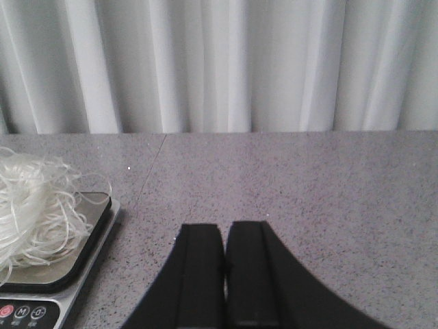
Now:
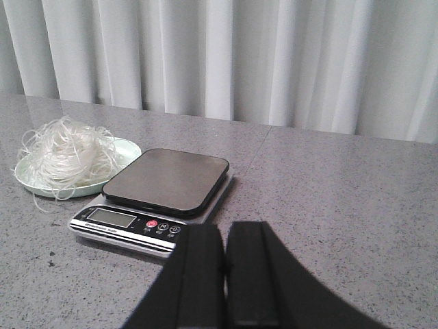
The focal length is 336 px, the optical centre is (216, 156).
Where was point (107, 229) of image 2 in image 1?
out of view
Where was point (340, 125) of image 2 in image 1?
[236, 124]
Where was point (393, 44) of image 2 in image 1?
[273, 36]
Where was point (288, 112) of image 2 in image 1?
[181, 116]
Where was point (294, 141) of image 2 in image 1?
[191, 149]
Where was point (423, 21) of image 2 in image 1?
[298, 10]
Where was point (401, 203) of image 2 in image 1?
[301, 207]
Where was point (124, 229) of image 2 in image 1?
out of view
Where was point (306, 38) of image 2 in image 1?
[186, 35]
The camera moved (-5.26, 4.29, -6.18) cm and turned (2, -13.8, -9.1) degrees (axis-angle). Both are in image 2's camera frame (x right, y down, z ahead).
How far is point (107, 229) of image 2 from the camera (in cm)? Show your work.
In image 1: out of view, so can't triangulate
Depth by eye: about 37.8 cm
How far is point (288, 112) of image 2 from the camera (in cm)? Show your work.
In image 1: (181, 116)
Lens distortion: small
With the camera's turn undone = (181, 116) rotated by (-2, 13.8, 9.1) degrees = (268, 129)
Disparity in x = 268 - 288 = -20 px
Pixels from centre = 268 - 216 = 52 px
Depth = (focal length * move right - pixels from centre * move ahead) / disparity = (336 * (-5.26) - 52 * (-6.18)) / (-20) = (-1767.36 - (-321.36)) / (-20) = -1446 / (-20) = 72.3 cm
